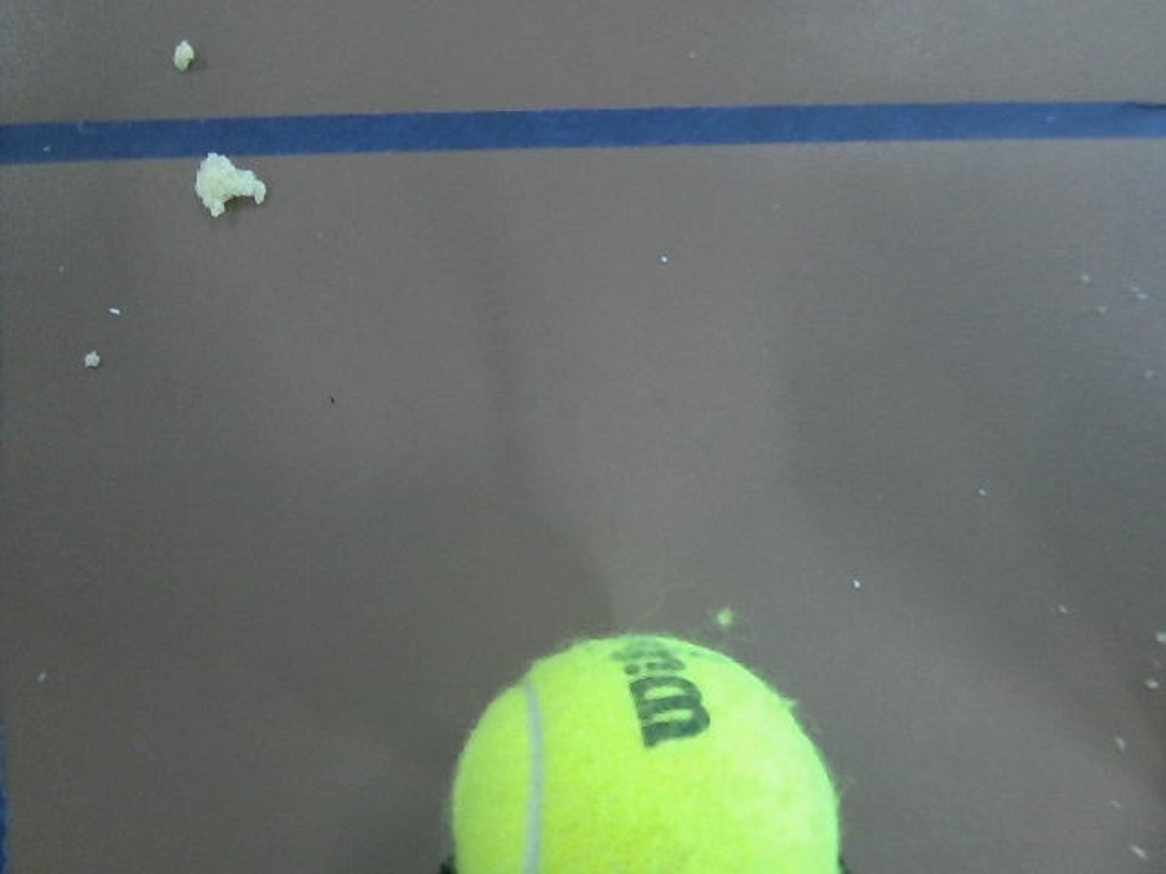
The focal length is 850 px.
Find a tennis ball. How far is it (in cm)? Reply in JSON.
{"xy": [638, 754], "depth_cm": 11.8}
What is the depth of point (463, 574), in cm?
21.0
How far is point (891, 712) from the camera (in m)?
0.214
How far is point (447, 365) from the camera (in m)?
0.212
